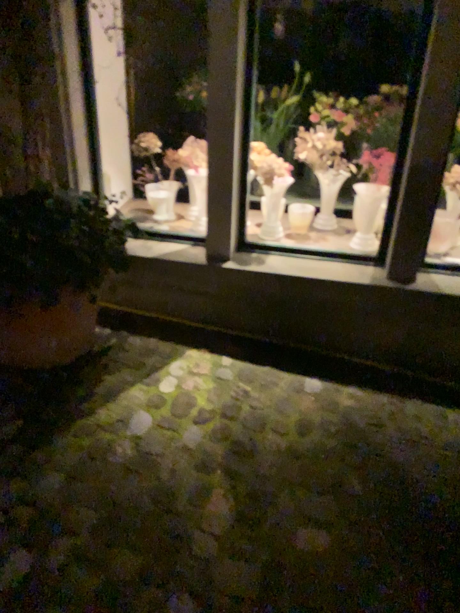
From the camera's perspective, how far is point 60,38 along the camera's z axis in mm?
2047

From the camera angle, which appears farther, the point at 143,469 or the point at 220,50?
the point at 220,50

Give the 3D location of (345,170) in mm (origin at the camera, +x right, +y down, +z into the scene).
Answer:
(613, -686, 2646)

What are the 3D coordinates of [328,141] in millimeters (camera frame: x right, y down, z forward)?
(526, -841, 2654)

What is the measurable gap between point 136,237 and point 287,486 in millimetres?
1202

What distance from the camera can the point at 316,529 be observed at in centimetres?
153

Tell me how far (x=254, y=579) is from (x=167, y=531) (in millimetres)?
286

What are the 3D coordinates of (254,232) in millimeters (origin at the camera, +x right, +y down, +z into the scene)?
(119, -323, 2393)

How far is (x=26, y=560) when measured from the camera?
1348 millimetres

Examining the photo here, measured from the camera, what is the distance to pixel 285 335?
240cm

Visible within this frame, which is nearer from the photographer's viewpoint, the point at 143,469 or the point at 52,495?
the point at 52,495

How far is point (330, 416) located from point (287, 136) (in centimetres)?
181

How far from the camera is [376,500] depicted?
1651 mm

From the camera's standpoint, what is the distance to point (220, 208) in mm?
2254

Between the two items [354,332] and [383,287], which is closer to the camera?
[383,287]

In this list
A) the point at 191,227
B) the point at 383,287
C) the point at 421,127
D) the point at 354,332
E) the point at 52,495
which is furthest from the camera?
the point at 191,227

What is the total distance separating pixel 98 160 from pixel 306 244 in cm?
109

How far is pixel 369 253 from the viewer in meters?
2.38

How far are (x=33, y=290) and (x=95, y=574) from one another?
0.97 metres

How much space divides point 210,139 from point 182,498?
4.65ft

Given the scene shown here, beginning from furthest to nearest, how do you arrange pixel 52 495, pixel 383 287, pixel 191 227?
pixel 191 227
pixel 383 287
pixel 52 495

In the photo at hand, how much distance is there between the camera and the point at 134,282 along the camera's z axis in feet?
8.11

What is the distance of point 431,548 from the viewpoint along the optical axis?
152 cm
